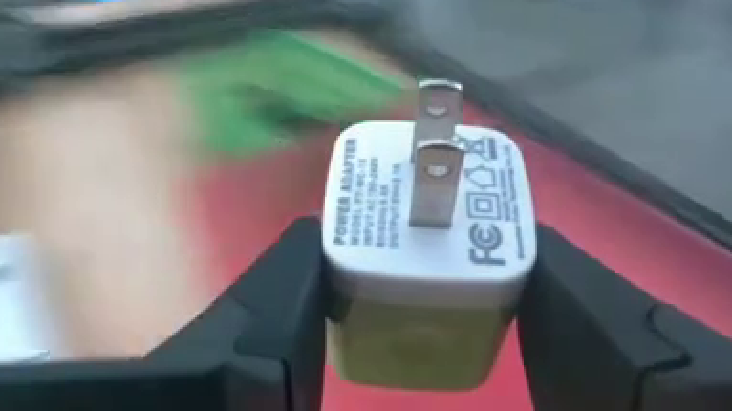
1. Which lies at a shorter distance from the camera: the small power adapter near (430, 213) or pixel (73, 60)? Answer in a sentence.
Of the small power adapter near (430, 213) and pixel (73, 60), the camera is closer to the small power adapter near (430, 213).
